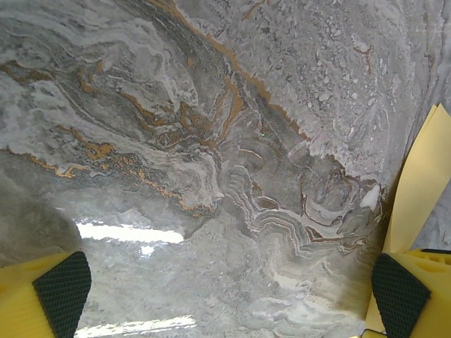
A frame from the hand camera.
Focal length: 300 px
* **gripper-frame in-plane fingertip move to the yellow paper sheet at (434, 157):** 16.0 cm to the right, 2.6 cm down
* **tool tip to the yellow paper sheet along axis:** 13.9 cm
